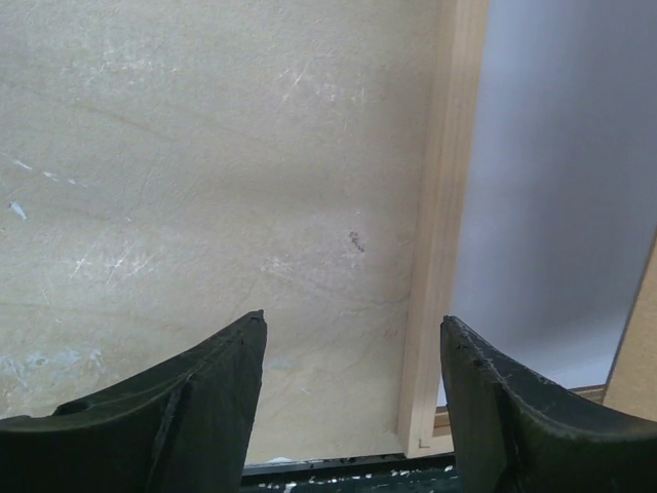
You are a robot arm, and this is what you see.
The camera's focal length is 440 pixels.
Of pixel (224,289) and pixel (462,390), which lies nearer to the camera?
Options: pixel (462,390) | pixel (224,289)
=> pixel (462,390)
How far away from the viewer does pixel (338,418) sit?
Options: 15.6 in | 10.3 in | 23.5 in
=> 10.3 in
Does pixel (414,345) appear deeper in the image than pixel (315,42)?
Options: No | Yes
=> Yes
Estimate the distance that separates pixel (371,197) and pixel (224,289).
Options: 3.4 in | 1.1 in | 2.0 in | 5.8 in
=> 3.4 in
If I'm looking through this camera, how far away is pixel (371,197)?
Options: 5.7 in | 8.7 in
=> 8.7 in
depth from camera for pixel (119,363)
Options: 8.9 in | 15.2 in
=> 8.9 in
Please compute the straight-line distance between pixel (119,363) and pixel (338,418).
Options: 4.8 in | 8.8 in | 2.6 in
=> 4.8 in
